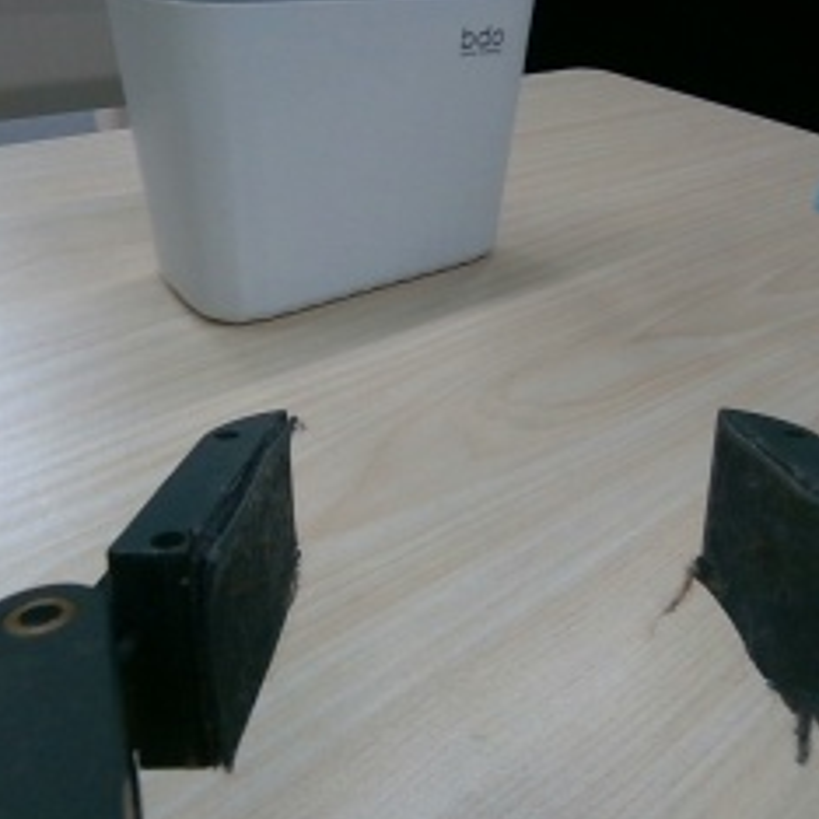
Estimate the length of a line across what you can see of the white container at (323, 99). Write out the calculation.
True size: about 13.7 cm
Edge pixels: (141, 155), (505, 155)
Size in the image = 505 - 141 = 364 px
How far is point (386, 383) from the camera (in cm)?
25.6
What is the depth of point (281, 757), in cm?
15.0
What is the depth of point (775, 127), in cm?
54.8
